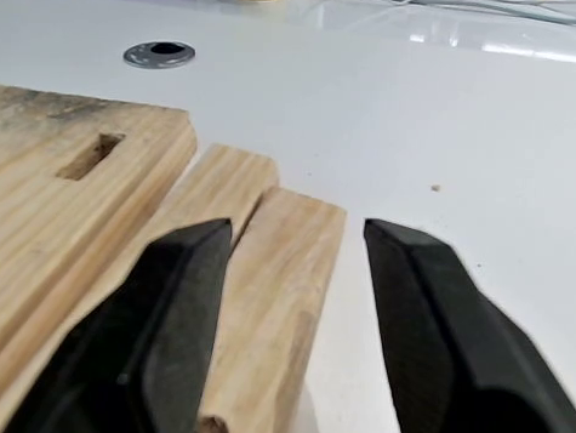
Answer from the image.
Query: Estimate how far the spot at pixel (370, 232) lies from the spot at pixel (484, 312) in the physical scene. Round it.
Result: 0.04 metres.
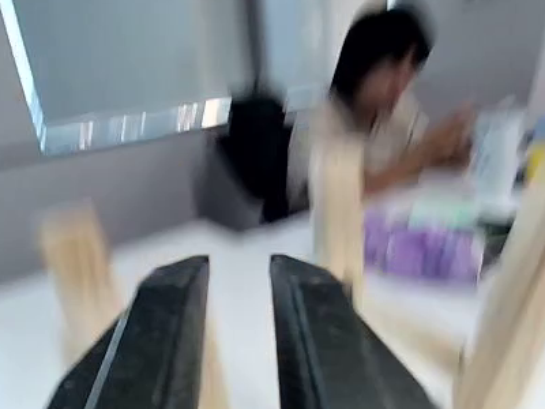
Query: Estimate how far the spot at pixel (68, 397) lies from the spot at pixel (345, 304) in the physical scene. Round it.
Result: 0.05 metres.
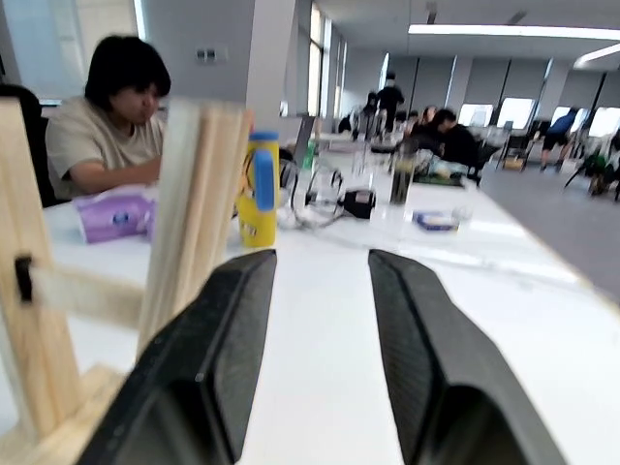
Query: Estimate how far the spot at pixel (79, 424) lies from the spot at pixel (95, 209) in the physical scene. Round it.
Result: 0.46 metres.
